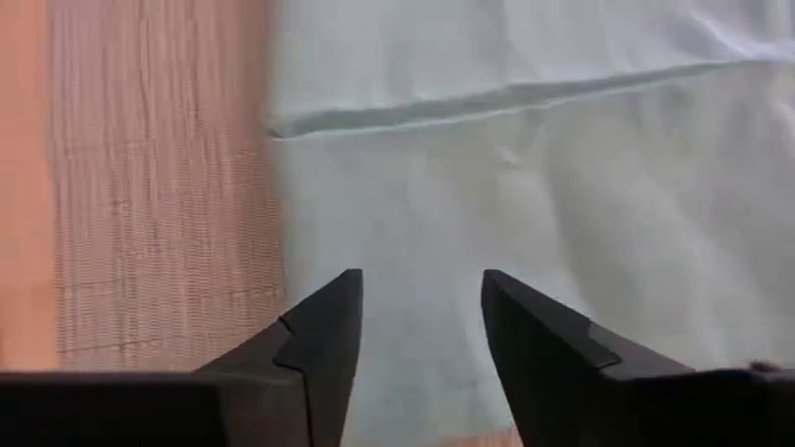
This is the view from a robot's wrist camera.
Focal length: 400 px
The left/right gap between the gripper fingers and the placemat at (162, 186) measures 10.5 centimetres to the left.
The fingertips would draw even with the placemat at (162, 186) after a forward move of 6.0 centimetres.
